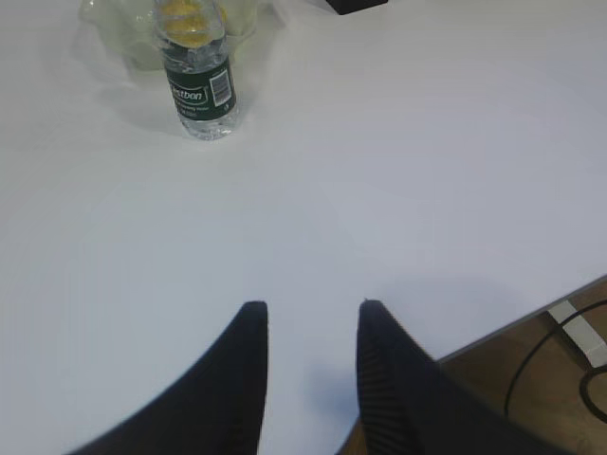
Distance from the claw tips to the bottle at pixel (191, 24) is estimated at three hundred twenty-six millimetres.
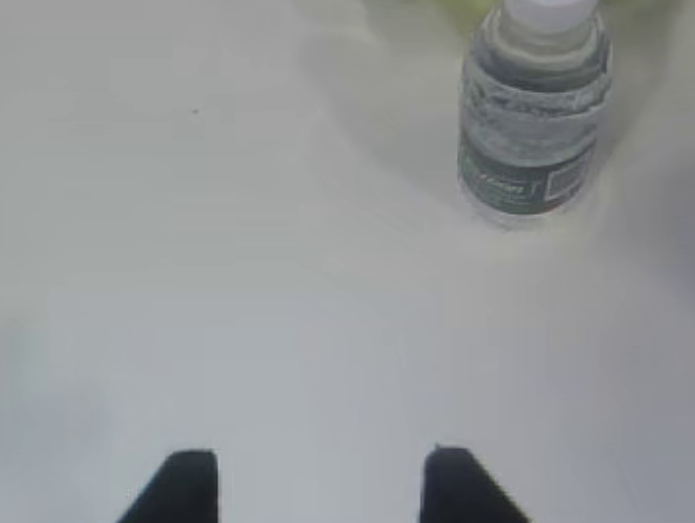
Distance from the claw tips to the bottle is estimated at two hundred fifty-eight millimetres.
